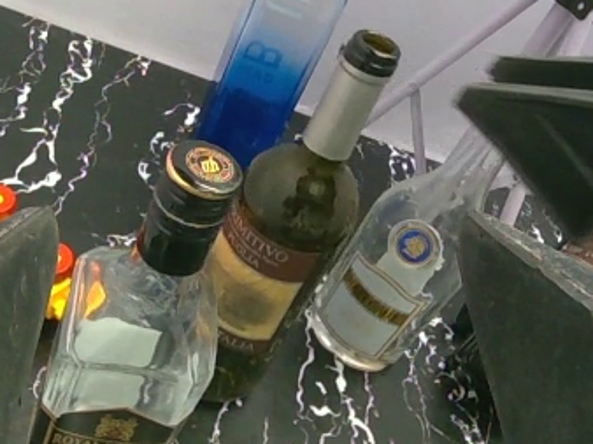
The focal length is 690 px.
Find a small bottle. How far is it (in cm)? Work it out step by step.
Location: (128, 374)
Edges: (59, 331), (211, 374)
Size in the image = sqrt((211 - 59)**2 + (374 - 331)**2) = 158 px
Physical size ~ 6.6 cm
Distance = focal length * physical size / size in the image = 690 * 6.6 / 158 = 28.8 cm
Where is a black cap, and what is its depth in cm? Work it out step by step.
Location: (371, 51)
Edges: (348, 41), (397, 65)
Size in the image = sqrt((397 - 348)**2 + (65 - 41)**2) = 55 px
Physical size ~ 2.8 cm
Distance = focal length * physical size / size in the image = 690 * 2.8 / 55 = 35.1 cm
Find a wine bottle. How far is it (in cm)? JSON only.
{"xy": [292, 216], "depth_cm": 39.2}
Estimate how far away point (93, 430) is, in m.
0.298
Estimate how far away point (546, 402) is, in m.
0.104
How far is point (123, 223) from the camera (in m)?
0.595
